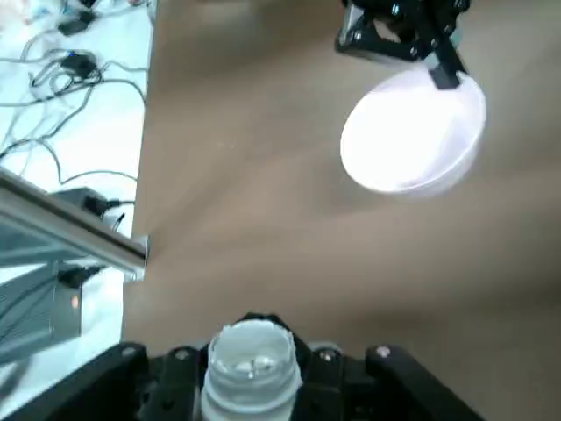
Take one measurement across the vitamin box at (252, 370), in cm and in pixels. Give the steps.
True span: about 2.8 cm
Opposite edges: (206, 370), (300, 370)
Span in the image = 300 - 206 = 94 px
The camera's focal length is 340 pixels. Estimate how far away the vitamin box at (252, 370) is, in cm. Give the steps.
Depth = focal length * true span / span in the image = 340 * 2.8 / 94 = 10.1 cm
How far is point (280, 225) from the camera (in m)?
0.517
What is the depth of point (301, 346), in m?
0.117
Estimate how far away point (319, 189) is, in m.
0.523
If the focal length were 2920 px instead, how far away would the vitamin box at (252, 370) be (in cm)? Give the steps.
Depth = focal length * true span / span in the image = 2920 * 2.8 / 94 = 87.0 cm
